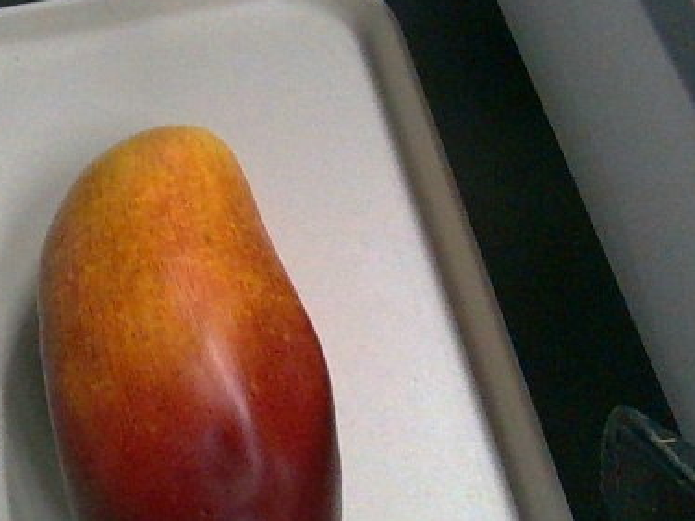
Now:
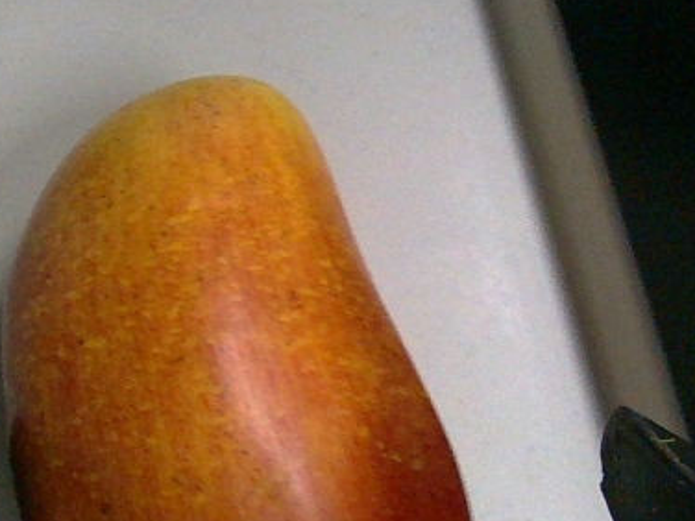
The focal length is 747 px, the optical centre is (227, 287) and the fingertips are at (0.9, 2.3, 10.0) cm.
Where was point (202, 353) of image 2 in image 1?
[150, 268]
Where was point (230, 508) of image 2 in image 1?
[164, 349]
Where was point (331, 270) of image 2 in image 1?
[235, 228]
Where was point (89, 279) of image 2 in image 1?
[87, 234]
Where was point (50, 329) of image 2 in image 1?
[64, 265]
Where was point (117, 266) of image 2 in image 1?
[103, 226]
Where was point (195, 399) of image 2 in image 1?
[145, 292]
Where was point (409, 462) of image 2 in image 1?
[281, 335]
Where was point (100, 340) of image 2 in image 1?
[93, 266]
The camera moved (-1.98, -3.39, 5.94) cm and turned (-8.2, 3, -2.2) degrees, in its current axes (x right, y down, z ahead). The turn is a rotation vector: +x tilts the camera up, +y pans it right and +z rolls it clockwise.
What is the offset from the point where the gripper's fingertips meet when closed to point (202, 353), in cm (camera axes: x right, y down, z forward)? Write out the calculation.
Match in image 1: (150, 268)
Lens distortion: small
With the camera's turn undone = (150, 268) rotated by (8.2, -3, 2.2) degrees = (112, 156)
Shift in y = 156 - 353 = -197 px
Pixels from centre = 156 - 287 = -131 px
Depth = (focal length · move down - pixels from centre · move ahead) / shift = (747 · (-3.39) - (-131) · 5.94) / (-197) = (-2532.33 - (-778.14)) / (-197) = -1754.19 / (-197) = 8.9 cm
Right of the camera = (x - centre x) · depth / focal length = (202 - 227) · 8.9 / 747 = -0.3 cm
Down from the camera = (y - centre y) · depth / focal length = (353 - 287) · 8.9 / 747 = 0.8 cm
Offset = (right, down, depth) - fingertips = (-0.3, 0.8, 8.9) - (0.9, 2.3, 10.0) = (-1.2, -1.5, -1.1) cm
Would closing now pinch that exact spot? no
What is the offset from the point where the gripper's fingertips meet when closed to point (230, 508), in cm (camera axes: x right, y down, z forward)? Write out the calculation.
Match in image 1: (164, 349)
Lens distortion: small
With the camera's turn undone = (164, 349) rotated by (8.2, -3, 2.2) degrees = (124, 239)
Shift in y = 239 - 508 = -269 px
Pixels from centre = 239 - 287 = -48 px
Depth = (focal length · move down - pixels from centre · move ahead) / shift = (747 · (-3.39) - (-48) · 5.94) / (-269) = (-2532.33 - (-285.12)) / (-269) = -2247.21 / (-269) = 8.4 cm
Right of the camera = (x - centre x) · depth / focal length = (230 - 227) · 8.4 / 747 = 0.0 cm
Down from the camera = (y - centre y) · depth / focal length = (508 - 287) · 8.4 / 747 = 2.5 cm
Offset = (right, down, depth) - fingertips = (0.0, 2.5, 8.4) - (0.9, 2.3, 10.0) = (-0.9, 0.2, -1.6) cm
Would closing now pinch that exact spot? yes
